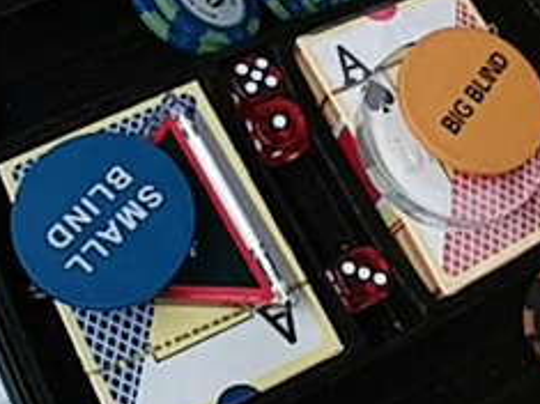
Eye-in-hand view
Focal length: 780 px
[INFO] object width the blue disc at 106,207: 4.7cm.
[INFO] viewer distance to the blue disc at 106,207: 20.2cm.
